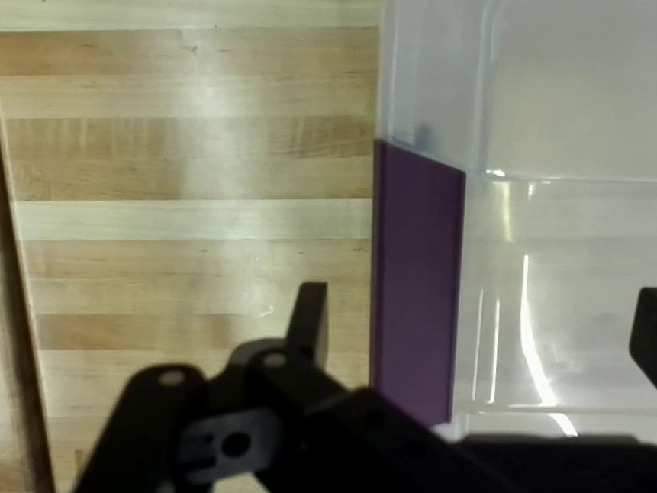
Query: what is distance of the lid at (655, 85) to the camera
A. 115 mm B. 184 mm C. 467 mm D. 293 mm
Result: B
Query: distance from camera to the spot at (550, 449)?
A. 90 mm B. 158 mm
Result: A
Query: Next, the distance between the spot at (268, 99) and the lid at (655, 85).
A. 1220 mm B. 401 mm C. 230 mm D. 699 mm
Result: C
Query: Which is closer to the camera if you compare the spot at (519, 305) and the spot at (520, 15)?
A. the spot at (520, 15) B. the spot at (519, 305)
Result: A
Query: camera to the spot at (268, 99) distance pls
A. 354 mm B. 610 mm
Result: A
Query: The spot at (511, 447) closer than the spot at (638, 276)?
A. Yes B. No
Result: A
